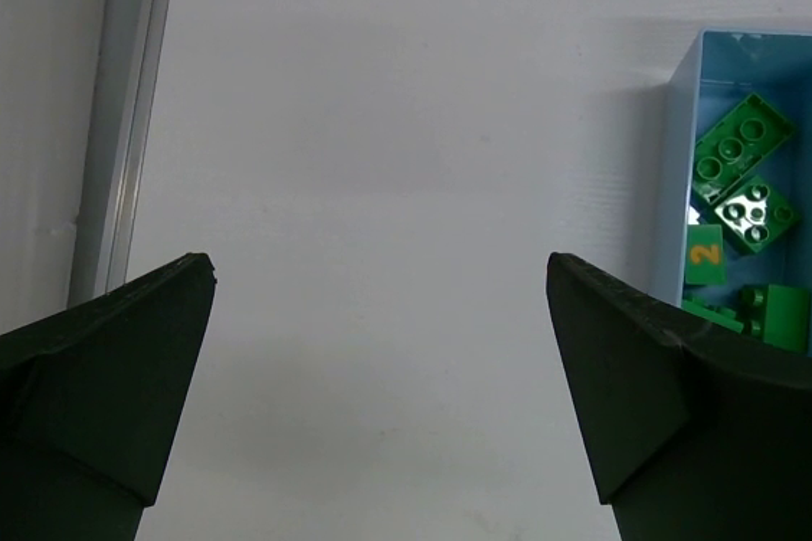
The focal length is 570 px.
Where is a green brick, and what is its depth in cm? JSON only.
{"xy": [753, 130], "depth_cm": 31.7}
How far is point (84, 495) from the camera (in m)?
0.09
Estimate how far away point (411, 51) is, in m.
0.38
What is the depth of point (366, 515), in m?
0.34
